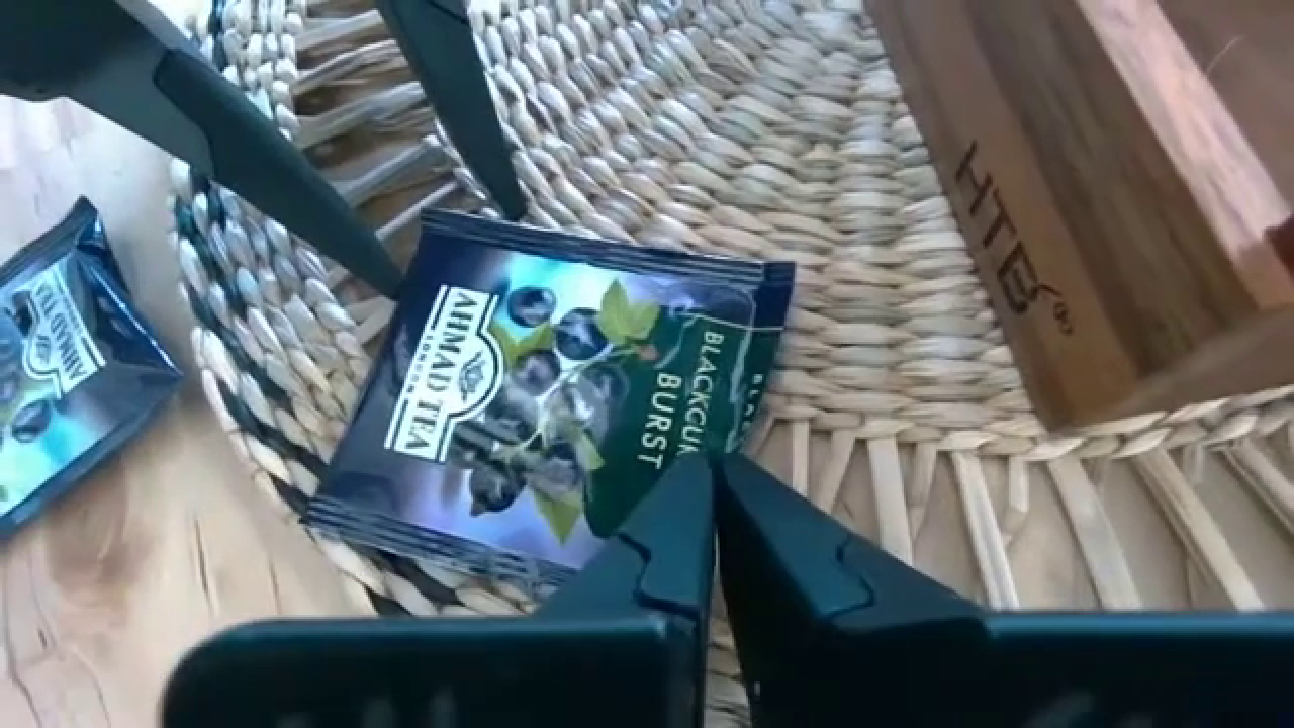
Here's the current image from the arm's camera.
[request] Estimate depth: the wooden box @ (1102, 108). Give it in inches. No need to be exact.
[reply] about 3 inches
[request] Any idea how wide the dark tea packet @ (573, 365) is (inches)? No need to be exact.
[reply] about 3 inches
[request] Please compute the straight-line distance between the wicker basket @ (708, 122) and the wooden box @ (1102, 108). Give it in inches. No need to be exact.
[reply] about 3 inches
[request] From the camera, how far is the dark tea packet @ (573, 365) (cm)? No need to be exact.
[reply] about 12 centimetres
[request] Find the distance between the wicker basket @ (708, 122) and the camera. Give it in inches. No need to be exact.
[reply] about 6 inches
